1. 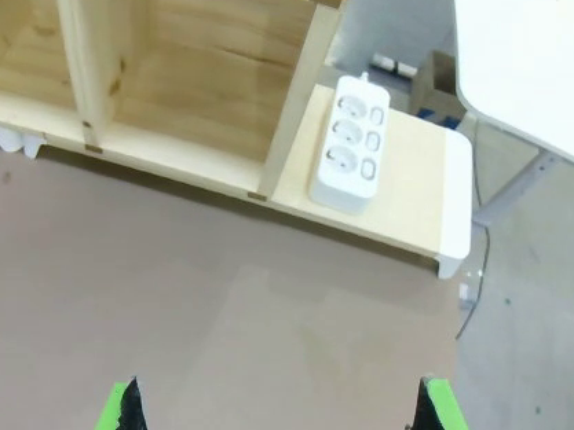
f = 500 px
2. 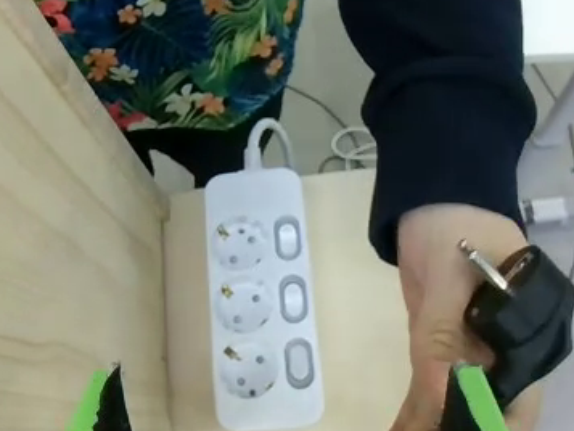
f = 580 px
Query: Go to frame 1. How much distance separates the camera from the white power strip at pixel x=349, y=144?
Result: Relative to the camera, the white power strip at pixel x=349, y=144 sits at a depth of 0.565 m.
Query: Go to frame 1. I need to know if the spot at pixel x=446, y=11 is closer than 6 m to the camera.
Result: yes
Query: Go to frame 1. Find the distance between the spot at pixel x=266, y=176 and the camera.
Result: Relative to the camera, the spot at pixel x=266, y=176 sits at a depth of 0.511 m.
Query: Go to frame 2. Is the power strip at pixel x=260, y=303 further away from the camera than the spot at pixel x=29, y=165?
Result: yes
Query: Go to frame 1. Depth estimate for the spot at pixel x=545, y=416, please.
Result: Along the camera's viewing axis, the spot at pixel x=545, y=416 is 1.496 m out.
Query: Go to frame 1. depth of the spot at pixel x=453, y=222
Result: As far as I can tell, the spot at pixel x=453, y=222 is 0.595 m from the camera.
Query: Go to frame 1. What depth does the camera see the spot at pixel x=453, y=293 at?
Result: The depth at the spot at pixel x=453, y=293 is 0.607 m.
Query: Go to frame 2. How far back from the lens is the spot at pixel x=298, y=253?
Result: The distance between the lens and the spot at pixel x=298, y=253 is 0.385 m.
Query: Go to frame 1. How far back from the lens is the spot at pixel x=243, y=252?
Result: Relative to the camera, the spot at pixel x=243, y=252 sits at a depth of 0.572 m.
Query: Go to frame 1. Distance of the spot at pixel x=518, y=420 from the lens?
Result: From the lens, the spot at pixel x=518, y=420 is about 1.470 m away.
